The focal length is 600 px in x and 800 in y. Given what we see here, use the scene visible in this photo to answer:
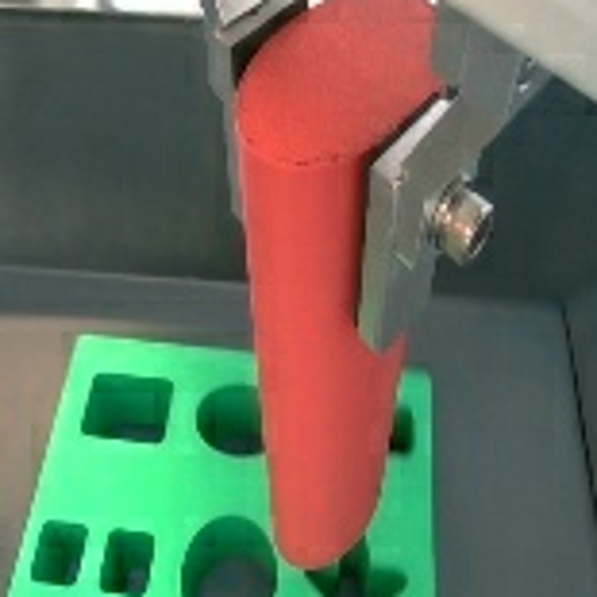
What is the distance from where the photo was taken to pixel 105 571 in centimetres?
32.7

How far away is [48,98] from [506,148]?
1.021ft

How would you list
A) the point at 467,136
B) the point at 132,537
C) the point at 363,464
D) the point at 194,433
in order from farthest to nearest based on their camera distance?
the point at 194,433 > the point at 132,537 > the point at 363,464 > the point at 467,136

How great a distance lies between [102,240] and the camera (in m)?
0.465

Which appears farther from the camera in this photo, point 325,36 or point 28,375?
point 28,375

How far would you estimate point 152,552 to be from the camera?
1.130ft

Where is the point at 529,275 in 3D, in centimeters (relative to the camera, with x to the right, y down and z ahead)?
(17.5, -1.3, 45.6)

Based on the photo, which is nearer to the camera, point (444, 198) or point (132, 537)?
point (444, 198)

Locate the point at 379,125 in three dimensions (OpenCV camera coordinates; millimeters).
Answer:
(16, -26, 124)

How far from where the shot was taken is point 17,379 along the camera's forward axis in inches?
17.01

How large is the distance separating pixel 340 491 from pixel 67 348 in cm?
31.3

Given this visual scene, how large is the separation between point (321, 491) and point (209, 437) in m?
0.213

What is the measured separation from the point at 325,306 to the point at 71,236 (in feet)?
1.218

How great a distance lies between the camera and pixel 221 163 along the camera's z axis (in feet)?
1.414

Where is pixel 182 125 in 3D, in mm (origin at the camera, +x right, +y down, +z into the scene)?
(-79, -89, 420)

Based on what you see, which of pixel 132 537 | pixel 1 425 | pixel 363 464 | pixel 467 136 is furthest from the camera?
pixel 1 425

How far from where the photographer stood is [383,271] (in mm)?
127

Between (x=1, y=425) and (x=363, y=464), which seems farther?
(x=1, y=425)

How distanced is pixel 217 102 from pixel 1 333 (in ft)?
0.690

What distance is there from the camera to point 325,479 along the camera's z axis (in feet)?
0.618

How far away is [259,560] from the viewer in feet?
1.190

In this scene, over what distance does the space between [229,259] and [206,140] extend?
0.074 meters

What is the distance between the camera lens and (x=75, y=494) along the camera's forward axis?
34.0 centimetres
